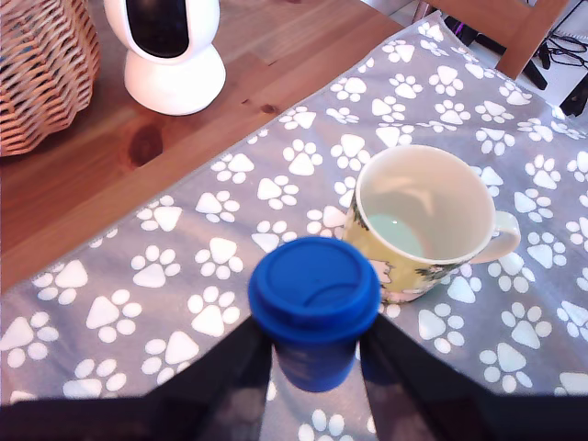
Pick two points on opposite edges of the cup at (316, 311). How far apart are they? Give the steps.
Real span ≈ 2.9 cm
Opposite edges: (270, 337), (377, 279)
Span in pixels = √((377 − 270)² + (337 − 279)²) = 122 px
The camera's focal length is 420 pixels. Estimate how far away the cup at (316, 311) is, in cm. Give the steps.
Distance from the camera = focal length × real span / span in pixels = 420 × 2.9 / 122 = 10.0 cm
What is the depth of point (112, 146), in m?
0.31
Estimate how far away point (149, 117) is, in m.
0.33
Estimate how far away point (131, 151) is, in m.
0.31
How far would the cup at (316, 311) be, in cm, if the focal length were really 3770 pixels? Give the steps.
Distance from the camera = focal length × real span / span in pixels = 3770 × 2.9 / 122 = 89.6 cm
